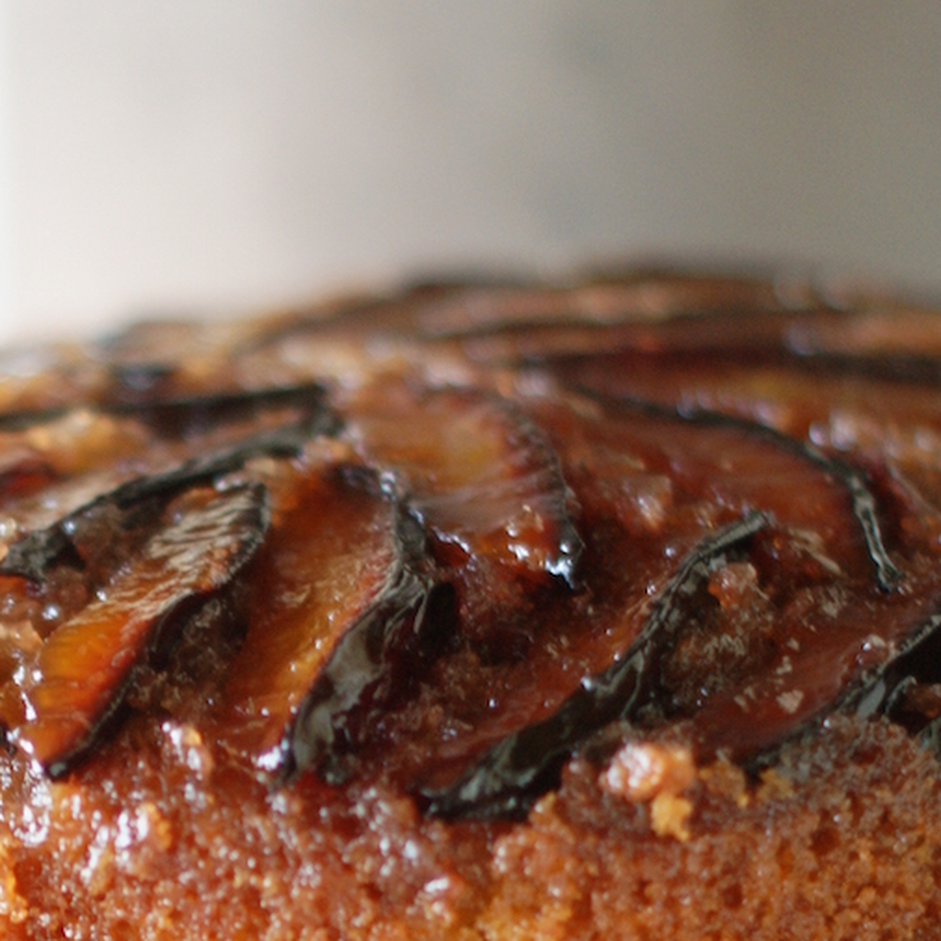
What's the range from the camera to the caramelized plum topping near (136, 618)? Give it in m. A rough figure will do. Around 0.26 m.
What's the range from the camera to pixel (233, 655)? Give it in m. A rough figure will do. Around 0.26 m.
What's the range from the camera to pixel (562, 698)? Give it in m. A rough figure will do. Around 0.25 m.
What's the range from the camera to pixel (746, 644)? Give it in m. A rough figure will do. Around 0.26 m.
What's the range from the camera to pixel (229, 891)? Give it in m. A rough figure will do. Around 0.25 m.
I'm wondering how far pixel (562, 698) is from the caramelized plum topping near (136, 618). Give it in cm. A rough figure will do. Around 4 cm.
